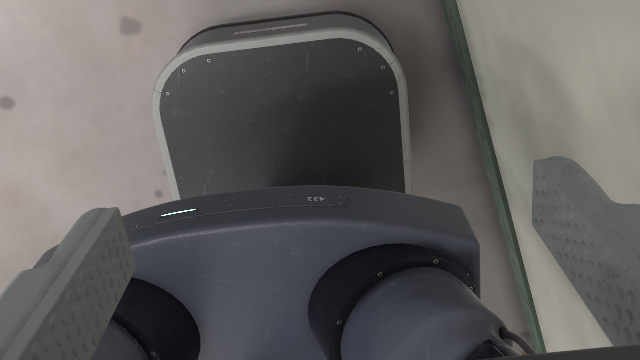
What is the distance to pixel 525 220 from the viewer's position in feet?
3.908

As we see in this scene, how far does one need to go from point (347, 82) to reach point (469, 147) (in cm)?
45.6

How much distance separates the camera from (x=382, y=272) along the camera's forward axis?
21.11 inches

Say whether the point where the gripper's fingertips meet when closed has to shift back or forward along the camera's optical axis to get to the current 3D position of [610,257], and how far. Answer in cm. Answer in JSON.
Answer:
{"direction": "back", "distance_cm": 4.8}

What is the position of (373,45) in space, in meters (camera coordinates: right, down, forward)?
(0.095, -0.238, 1.058)

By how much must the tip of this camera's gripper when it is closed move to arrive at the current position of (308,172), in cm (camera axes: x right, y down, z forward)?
(-2.4, -2.4, 99.6)

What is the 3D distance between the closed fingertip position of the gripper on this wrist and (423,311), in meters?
0.354

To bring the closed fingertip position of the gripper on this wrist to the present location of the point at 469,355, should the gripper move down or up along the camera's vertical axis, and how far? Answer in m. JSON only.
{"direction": "down", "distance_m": 0.130}

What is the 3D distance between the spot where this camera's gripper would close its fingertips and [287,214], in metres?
0.404

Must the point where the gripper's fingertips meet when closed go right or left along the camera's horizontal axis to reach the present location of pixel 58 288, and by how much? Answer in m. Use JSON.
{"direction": "left", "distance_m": 0.058}

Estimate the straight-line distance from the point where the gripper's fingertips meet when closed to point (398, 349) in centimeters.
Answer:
35.3

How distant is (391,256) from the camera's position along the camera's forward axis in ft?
1.790

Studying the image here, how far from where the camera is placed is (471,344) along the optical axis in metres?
0.474

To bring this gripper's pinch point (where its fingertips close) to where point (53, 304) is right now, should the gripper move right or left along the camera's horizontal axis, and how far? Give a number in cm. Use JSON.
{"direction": "left", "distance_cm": 5.6}

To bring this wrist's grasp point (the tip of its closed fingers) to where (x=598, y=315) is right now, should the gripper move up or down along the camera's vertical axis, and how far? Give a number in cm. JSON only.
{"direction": "down", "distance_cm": 1.9}

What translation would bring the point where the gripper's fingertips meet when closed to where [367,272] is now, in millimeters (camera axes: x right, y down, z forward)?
(41, 74, 375)

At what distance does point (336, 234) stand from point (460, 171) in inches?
36.82

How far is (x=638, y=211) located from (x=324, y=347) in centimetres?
46.7

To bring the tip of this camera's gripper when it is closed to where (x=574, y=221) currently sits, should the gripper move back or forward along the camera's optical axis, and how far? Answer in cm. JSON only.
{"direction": "back", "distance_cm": 3.1}

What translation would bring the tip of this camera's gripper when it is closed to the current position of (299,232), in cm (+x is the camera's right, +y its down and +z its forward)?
(-2.1, 4.0, 39.7)
